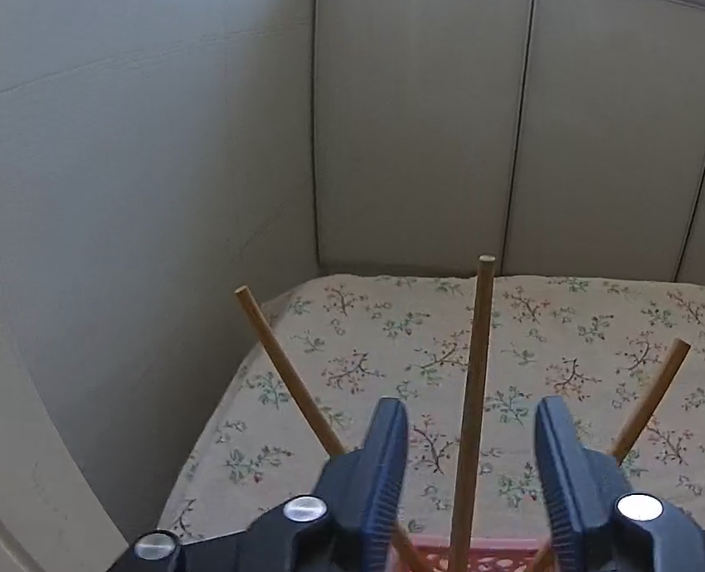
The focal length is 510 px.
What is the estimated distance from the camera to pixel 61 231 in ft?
1.21

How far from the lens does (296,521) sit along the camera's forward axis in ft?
0.27

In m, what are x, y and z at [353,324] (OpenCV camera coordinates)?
(0.001, 0.039, 0.525)

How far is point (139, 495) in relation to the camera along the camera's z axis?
1.566 ft

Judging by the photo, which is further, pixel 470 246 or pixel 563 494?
pixel 470 246

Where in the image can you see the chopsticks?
[471, 446]

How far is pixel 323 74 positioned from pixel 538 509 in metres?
0.85

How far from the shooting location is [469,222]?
3.345 feet

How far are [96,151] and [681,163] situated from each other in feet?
3.27

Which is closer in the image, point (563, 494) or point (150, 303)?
point (563, 494)

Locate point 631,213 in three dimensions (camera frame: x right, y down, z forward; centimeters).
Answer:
(56.6, -15.2, 92.8)

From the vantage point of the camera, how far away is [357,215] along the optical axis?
1071mm

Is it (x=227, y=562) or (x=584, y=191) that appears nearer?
(x=227, y=562)

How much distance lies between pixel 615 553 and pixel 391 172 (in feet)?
3.20

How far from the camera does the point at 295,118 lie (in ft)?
2.93

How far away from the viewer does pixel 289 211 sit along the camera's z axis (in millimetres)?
935

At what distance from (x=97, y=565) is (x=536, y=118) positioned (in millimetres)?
941

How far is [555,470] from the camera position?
8.8 centimetres
